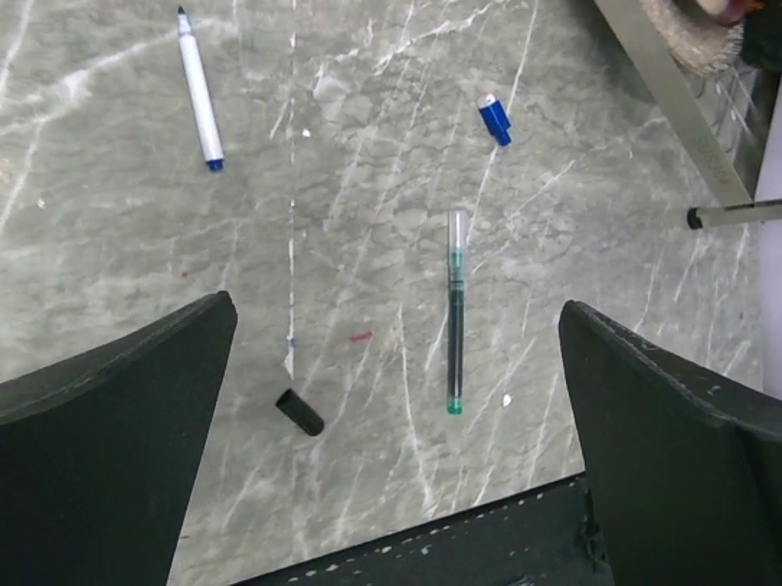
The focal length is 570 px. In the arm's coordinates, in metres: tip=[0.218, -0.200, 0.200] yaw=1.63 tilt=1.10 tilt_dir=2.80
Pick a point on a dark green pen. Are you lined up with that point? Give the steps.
Dark green pen: at (457, 218)
Going straight down, the gripper lands at: (193, 299)
Offset right in the picture ≈ 0.177 m
Offset up in the picture ≈ 0.059 m
Picture right, in the arm's axes = (cos(yaw), sin(yaw)) = (cos(1.63), sin(1.63)) = (-0.059, 0.998)
Picture up, in the arm's axes = (-sin(yaw), cos(yaw)) = (-0.998, -0.059)
Move = offset right * picture right + offset up * picture up = 0.177 * (-0.059, 0.998) + 0.059 * (-0.998, -0.059) = (-0.069, 0.173) m
Goal = tip + move = (0.218, -0.200) + (-0.069, 0.173) = (0.149, -0.027) m
Length of the move = sqrt((-0.069)^2 + 0.173^2) = 0.186 m
Lined up (within 0.02 m)? 0.186 >= 0.02, so no
